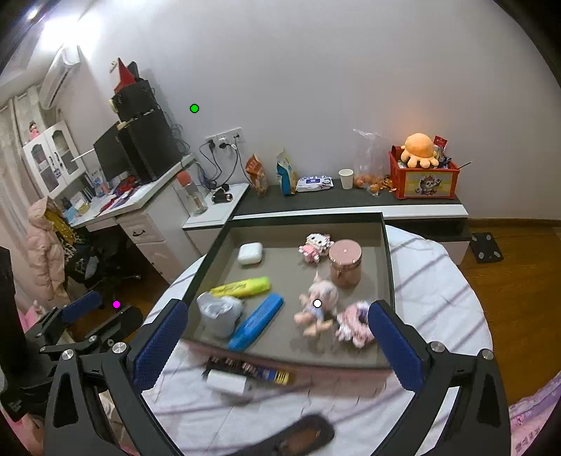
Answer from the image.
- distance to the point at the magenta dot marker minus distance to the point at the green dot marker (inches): 12.6
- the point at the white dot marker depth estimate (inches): 9.7
